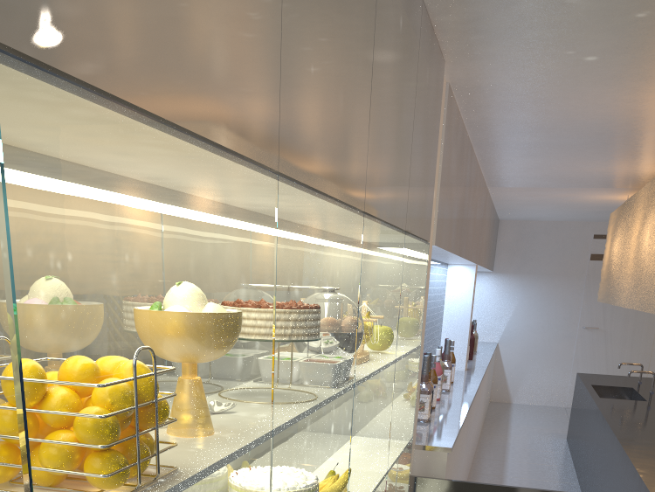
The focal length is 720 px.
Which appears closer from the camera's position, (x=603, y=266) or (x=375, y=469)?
(x=375, y=469)

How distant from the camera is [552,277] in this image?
5224 mm

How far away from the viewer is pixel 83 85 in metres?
0.39

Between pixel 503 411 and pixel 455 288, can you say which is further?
pixel 503 411

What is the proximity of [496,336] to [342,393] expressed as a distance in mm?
4559

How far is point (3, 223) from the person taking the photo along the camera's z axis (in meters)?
0.31

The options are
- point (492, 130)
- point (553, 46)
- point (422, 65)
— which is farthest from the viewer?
point (492, 130)

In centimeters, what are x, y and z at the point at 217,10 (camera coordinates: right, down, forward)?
(-7, -13, 53)

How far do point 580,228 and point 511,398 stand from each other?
1185 mm

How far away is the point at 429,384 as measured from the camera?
213cm

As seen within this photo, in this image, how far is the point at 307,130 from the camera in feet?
2.39

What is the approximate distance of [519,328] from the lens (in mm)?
5253

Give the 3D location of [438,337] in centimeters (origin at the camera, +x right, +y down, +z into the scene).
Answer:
(51, 40, 337)

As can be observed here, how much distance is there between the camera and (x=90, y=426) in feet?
1.17

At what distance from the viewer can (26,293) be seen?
0.32 m

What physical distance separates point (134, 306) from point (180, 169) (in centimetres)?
10

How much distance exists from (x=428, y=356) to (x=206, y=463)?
65.9 inches

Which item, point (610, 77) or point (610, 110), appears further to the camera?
point (610, 110)

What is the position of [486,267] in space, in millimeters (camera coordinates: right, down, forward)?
(876, 128, 4241)

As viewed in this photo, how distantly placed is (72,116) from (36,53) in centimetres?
3

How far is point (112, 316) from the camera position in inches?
15.1

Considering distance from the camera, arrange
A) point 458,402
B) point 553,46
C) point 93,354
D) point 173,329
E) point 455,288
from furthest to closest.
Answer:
point 455,288 → point 458,402 → point 553,46 → point 173,329 → point 93,354

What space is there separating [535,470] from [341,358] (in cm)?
268
